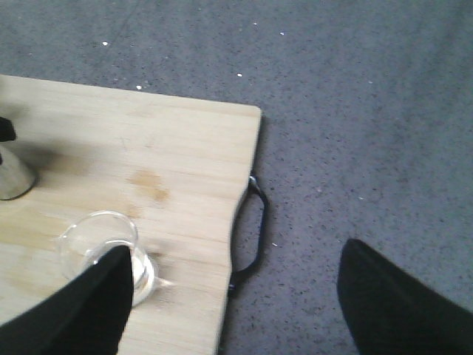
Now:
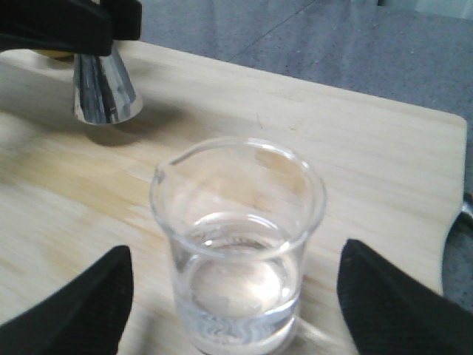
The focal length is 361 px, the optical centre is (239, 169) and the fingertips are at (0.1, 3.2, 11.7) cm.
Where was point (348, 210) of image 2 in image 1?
[184, 204]
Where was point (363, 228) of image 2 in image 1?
[193, 214]
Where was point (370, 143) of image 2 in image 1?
[199, 147]
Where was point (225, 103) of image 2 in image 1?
[96, 132]
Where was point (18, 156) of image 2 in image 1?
out of view
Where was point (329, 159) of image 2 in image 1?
[174, 167]
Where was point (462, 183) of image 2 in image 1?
[250, 165]
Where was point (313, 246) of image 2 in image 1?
[164, 234]
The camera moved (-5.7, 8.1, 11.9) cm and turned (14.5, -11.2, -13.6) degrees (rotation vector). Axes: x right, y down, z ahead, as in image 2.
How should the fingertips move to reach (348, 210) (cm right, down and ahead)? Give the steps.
Same point in image 1: (184, 204)
Lens distortion: small
With the camera's turn undone = (184, 204) rotated by (-14.5, 11.2, 13.6) degrees = (236, 293)
Disparity in x = 236 - 348 = -112 px
Pixels from centre = 236 - 239 = -3 px
Depth = (focal length * move right - pixels from centre * move ahead) / disparity = (361 * (-5.7) - (-3) * 11.9) / (-112) = (-2057.7 - (-35.7)) / (-112) = -2022 / (-112) = 18.1 cm
Right of the camera = (x - centre x) * depth / focal length = (348 - 239) * 18.1 / 361 = 5.5 cm
Down from the camera = (y - centre y) * depth / focal length = (210 - 169) * 18.1 / 361 = 2.1 cm
Offset = (right, down, depth) - fingertips = (5.5, 2.1, 18.1) - (0.1, 3.2, 11.7) = (5.4, -1.1, 6.4) cm
If I closed now, would that point be between the fingertips? no
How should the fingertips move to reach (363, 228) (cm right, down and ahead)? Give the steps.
Same point in image 1: (193, 214)
Lens distortion: small
With the camera's turn undone = (193, 214) rotated by (-14.5, 11.2, 13.6) degrees = (242, 306)
Disparity in x = 242 - 363 = -121 px
Pixels from centre = 242 - 239 = 3 px
Depth = (focal length * move right - pixels from centre * move ahead) / disparity = (361 * (-5.7) - 3 * 11.9) / (-121) = (-2057.7 - 35.7) / (-121) = -2093.4 / (-121) = 17.3 cm
Right of the camera = (x - centre x) * depth / focal length = (363 - 239) * 17.3 / 361 = 5.9 cm
Down from the camera = (y - centre y) * depth / focal length = (228 - 169) * 17.3 / 361 = 2.8 cm
Offset = (right, down, depth) - fingertips = (5.9, 2.8, 17.3) - (0.1, 3.2, 11.7) = (5.8, -0.4, 5.6) cm
If I closed now, would that point be between the fingertips? no
